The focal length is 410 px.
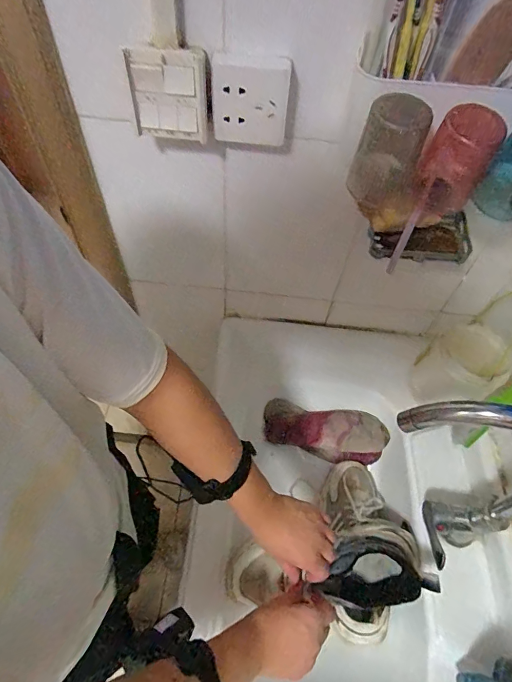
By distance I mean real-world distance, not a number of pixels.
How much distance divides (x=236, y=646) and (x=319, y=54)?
624 mm

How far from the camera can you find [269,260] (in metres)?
0.707

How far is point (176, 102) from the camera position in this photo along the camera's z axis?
0.436m

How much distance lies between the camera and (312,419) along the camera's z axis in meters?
0.793

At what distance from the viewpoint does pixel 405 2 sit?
1.115ft

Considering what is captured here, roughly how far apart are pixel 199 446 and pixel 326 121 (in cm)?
38.8

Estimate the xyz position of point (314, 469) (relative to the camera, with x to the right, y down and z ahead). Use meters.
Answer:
(0.109, 0.242, 0.767)

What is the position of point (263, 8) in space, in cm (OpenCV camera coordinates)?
(0.7, -32.0, 39.3)

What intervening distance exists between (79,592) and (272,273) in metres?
0.534

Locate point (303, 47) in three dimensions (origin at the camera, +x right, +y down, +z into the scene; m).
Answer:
(0.047, -0.289, 0.401)

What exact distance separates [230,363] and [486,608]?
54.1 centimetres

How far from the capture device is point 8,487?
28.8 centimetres

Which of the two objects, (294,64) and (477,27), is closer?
(477,27)

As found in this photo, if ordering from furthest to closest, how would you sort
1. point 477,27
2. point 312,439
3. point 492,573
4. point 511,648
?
1. point 312,439
2. point 492,573
3. point 511,648
4. point 477,27

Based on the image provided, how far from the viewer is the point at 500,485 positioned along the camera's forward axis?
2.056ft

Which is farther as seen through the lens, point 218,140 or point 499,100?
point 218,140

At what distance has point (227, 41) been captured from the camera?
417 mm

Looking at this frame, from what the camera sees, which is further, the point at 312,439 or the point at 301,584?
the point at 312,439

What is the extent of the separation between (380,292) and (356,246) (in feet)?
0.362

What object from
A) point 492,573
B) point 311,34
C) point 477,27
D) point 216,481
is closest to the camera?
point 477,27

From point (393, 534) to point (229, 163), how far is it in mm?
575

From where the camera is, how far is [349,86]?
0.407 m

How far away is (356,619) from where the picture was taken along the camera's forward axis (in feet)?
2.015
